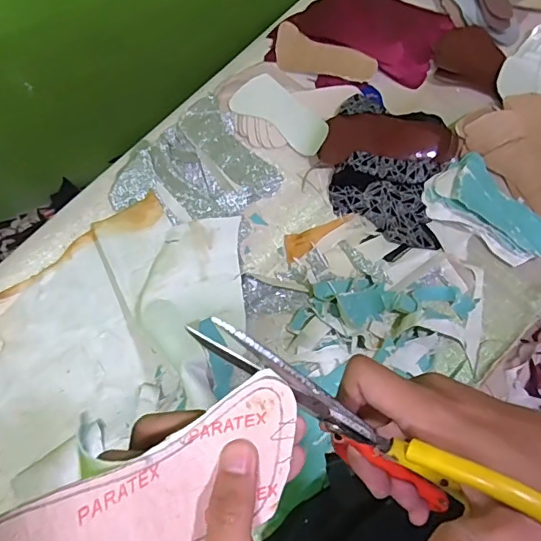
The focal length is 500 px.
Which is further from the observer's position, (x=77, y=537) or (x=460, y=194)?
(x=460, y=194)

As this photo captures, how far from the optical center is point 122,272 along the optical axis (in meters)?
0.682

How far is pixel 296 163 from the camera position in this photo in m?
0.751

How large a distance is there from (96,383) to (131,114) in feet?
3.256

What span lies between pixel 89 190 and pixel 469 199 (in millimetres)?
555

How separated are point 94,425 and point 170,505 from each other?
45.9 cm

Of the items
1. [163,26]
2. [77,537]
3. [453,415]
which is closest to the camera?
[77,537]

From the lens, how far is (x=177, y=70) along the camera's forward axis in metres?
1.394

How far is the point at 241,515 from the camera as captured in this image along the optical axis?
8.44 inches

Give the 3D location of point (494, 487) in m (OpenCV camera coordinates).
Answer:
(0.095, 0.092, 0.211)

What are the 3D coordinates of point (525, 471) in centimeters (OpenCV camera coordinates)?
(11.8, 9.3, 22.9)

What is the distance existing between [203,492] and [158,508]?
0.93 inches

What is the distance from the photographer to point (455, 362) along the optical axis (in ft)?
2.203

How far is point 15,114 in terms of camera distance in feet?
3.912

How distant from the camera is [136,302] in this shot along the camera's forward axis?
2.171 feet

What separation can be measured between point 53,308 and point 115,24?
0.866 metres

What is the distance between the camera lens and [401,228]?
718 millimetres

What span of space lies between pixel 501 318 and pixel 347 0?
0.542m

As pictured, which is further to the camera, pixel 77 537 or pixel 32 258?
pixel 32 258

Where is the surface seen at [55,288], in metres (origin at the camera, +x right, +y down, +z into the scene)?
(-0.302, 0.026, 0.697)

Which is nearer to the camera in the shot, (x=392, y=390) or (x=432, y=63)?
(x=392, y=390)

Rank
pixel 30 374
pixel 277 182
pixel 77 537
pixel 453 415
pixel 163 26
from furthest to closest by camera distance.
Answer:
pixel 163 26 → pixel 277 182 → pixel 30 374 → pixel 453 415 → pixel 77 537

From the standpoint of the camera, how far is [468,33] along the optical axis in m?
0.789
